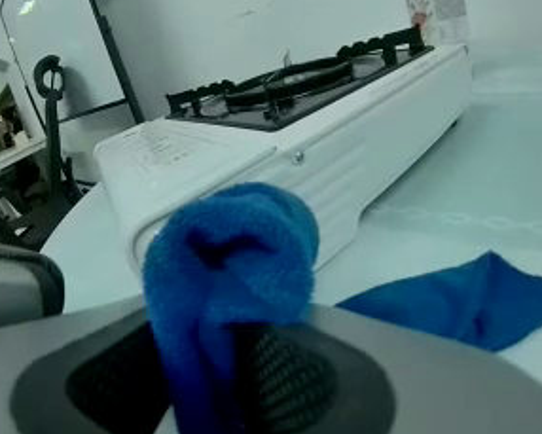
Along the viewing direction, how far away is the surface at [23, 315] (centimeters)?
roughly 6.1 centimeters
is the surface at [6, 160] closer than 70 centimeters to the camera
no
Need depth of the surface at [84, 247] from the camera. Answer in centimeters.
roughly 25.9 centimeters
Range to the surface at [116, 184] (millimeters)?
roughly 145 millimeters
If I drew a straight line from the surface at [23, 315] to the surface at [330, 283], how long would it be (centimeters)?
roughly 14.2 centimeters
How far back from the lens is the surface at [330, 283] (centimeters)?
roughly 16.4 centimeters
